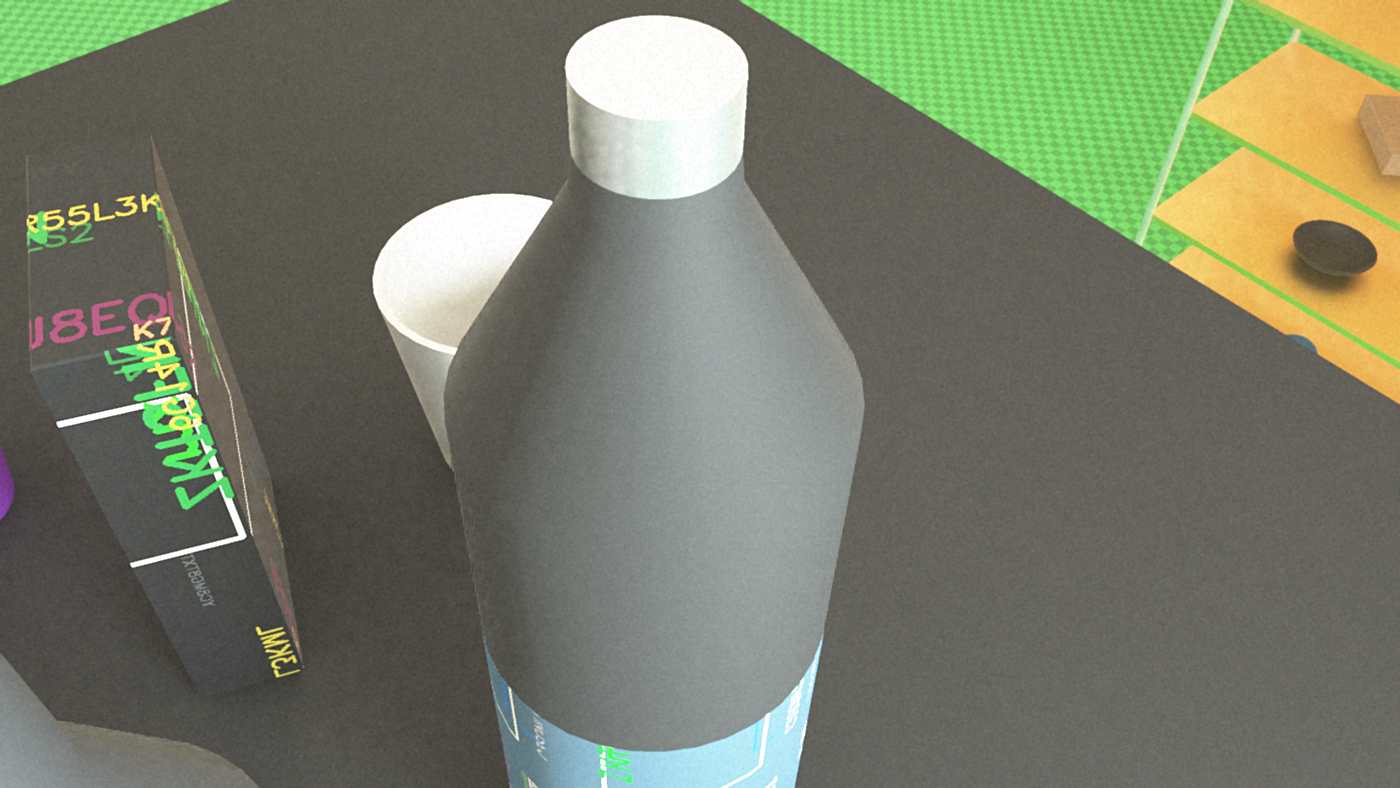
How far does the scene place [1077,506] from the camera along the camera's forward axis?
54.6 centimetres

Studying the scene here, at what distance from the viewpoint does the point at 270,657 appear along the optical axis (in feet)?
1.540

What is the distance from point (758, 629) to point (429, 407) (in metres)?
0.270

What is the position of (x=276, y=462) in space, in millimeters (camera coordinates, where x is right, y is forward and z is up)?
(-181, 549, -29)

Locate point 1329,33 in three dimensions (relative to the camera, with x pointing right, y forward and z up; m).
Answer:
(0.589, 1.201, 0.337)

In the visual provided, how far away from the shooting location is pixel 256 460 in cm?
49.7

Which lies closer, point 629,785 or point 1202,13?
point 629,785

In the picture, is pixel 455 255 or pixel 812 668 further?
pixel 455 255

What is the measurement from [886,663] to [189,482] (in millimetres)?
260

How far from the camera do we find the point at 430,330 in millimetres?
536

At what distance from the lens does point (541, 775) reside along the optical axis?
0.329 meters

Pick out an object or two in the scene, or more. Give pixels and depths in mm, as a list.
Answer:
- bottle (653, 443): 233 mm

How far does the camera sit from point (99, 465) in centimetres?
37.4

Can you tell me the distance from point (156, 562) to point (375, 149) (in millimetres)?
339

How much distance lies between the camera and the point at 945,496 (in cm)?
54.7

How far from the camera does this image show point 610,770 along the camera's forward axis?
0.307 meters

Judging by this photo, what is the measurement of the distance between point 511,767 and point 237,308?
1.109 ft

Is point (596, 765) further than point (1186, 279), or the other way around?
point (1186, 279)
